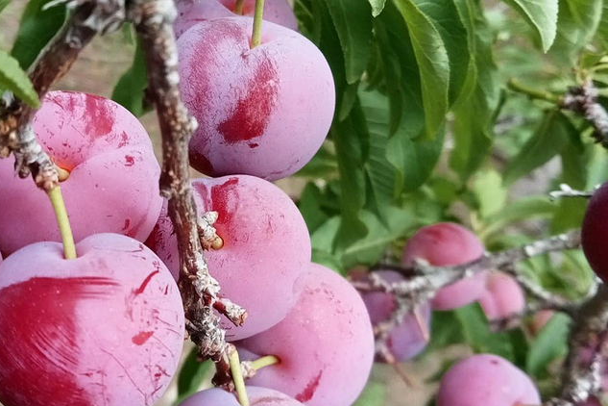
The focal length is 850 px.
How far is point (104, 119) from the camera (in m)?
0.220
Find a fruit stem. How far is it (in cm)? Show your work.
Location: (62, 222)
Edge pixels: (54, 188), (72, 259)
Apparent size = √((72 − 54)² + (259 − 188)²) = 73 px
Physical size ≈ 1.7 cm
Depth = focal length × physical size / apparent size = 850 × 1.7 / 73 = 19.8 cm
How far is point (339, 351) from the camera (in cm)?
27.0
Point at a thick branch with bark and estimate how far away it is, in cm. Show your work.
Location: (448, 275)
Edge pixels: (357, 287), (580, 242)
Apparent size = √((580 − 357)² + (287 − 242)²) = 227 px
Physical size ≈ 10.4 cm
Depth = focal length × physical size / apparent size = 850 × 10.4 / 227 = 38.9 cm
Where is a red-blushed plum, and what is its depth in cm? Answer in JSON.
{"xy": [81, 333], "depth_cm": 19.2}
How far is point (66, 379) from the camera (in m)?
0.195
